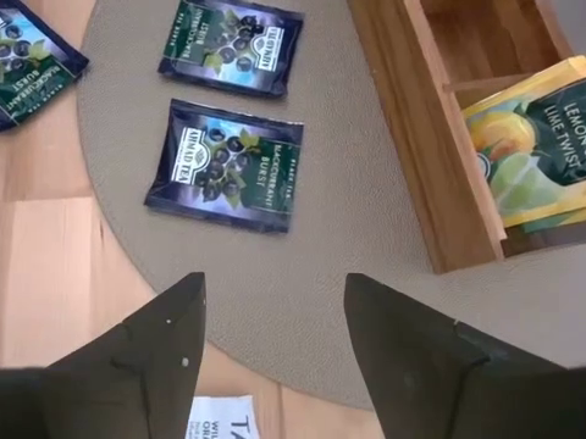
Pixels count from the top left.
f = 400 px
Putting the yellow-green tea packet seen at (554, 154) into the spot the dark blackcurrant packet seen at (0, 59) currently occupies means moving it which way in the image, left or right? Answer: left
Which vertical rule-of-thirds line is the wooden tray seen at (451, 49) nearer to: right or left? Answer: right
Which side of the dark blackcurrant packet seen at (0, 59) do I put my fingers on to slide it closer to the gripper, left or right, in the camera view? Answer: left
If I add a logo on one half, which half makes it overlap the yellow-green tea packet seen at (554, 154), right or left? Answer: right
